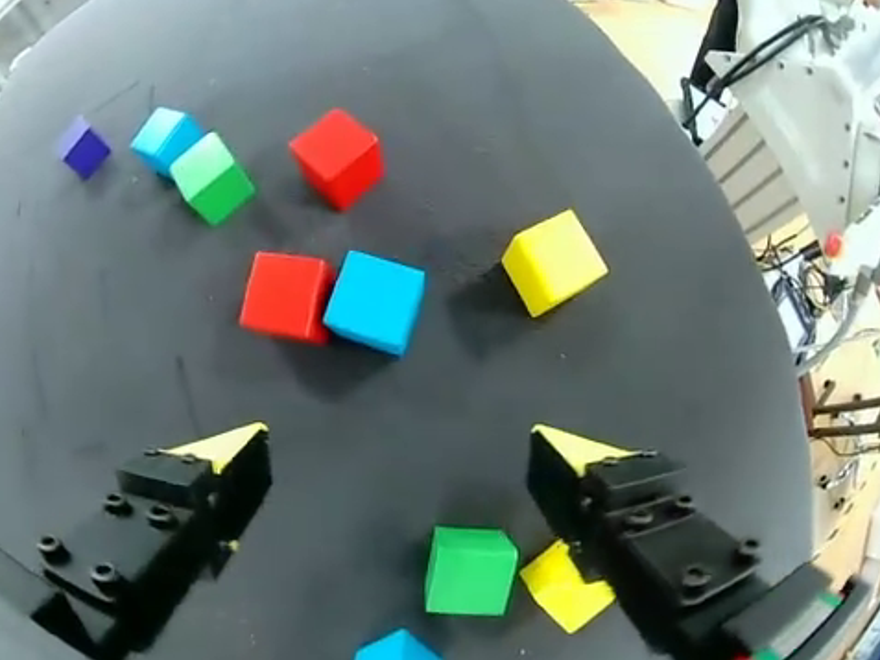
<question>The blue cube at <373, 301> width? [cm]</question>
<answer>Somewhere near 3.3 centimeters.</answer>
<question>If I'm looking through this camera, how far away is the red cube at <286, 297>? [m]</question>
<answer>Roughly 0.145 meters.</answer>
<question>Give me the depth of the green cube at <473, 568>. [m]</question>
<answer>Approximately 0.113 meters.</answer>
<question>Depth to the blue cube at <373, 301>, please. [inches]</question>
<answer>Its depth is about 5.6 inches.</answer>
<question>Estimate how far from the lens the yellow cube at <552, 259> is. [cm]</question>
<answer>About 14.1 centimeters.</answer>
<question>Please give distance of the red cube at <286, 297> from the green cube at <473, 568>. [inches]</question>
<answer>approx 4.9 inches</answer>
